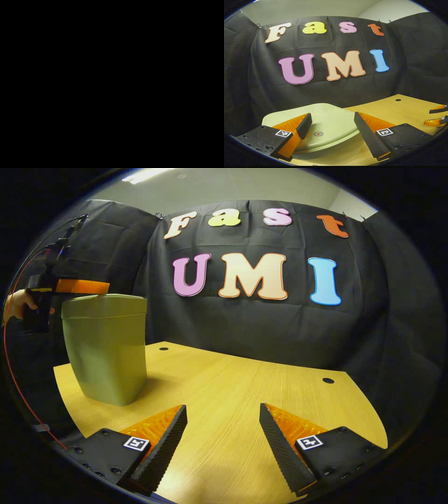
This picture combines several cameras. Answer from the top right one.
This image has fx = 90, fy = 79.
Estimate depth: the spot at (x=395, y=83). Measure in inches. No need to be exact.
Estimated at 33in.
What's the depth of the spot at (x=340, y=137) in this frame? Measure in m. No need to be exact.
Around 0.12m.
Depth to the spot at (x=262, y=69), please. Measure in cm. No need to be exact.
The depth is 64cm.
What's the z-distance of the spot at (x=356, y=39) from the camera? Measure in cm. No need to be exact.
Roughly 81cm from the viewpoint.
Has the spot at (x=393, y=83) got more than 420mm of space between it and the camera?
yes
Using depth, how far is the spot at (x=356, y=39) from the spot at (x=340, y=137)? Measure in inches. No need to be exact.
Approximately 37in.
